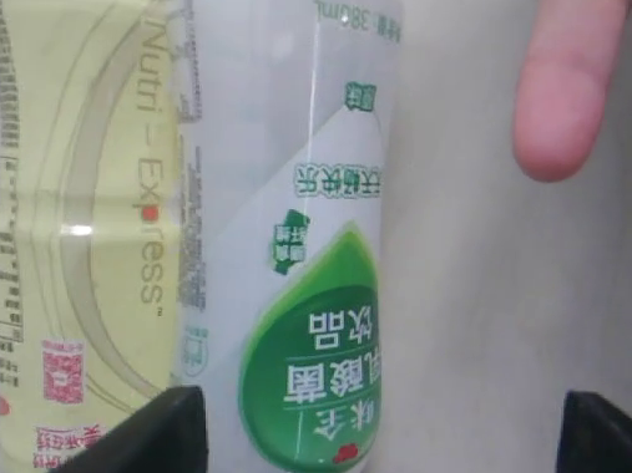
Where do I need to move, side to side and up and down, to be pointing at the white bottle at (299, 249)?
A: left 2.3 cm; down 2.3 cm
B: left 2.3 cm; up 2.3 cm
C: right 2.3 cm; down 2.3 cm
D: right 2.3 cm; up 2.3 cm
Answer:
B
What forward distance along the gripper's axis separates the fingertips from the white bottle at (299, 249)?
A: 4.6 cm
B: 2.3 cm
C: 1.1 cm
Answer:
A
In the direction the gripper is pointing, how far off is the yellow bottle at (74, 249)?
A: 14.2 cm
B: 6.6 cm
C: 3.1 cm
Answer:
B
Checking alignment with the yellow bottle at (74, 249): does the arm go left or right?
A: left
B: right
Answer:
A
